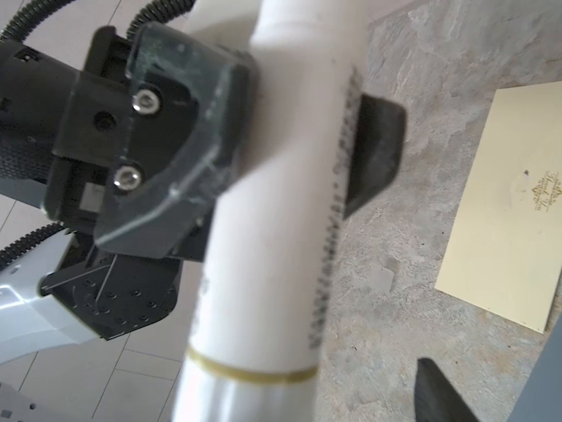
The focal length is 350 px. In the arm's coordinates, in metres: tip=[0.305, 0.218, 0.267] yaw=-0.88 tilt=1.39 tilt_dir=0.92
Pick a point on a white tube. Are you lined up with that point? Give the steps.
White tube: at (293, 164)
Where the gripper would land, going straight down: right of the picture
Offset right in the picture ≈ 0.046 m (as if seen from straight overhead; perspective puts the point's pixel left of the landing spot)
Offset up in the picture ≈ 0.011 m
Picture right, in the arm's axes = (cos(yaw), sin(yaw)) = (cos(-0.88), sin(-0.88)) = (0.637, -0.771)
Picture up, in the arm's axes = (-sin(yaw), cos(yaw)) = (0.771, 0.637)
Move = offset right × picture right + offset up × picture up = 0.046 × (0.637, -0.771) + 0.011 × (0.771, 0.637) = (0.038, -0.028) m
Goal = tip + move = (0.305, 0.218) + (0.038, -0.028) = (0.343, 0.190) m
Length of the move = √(0.038² + (-0.028)²) = 0.047 m
Lined up (within 0.02 m)? 0.047 ≥ 0.02, so no
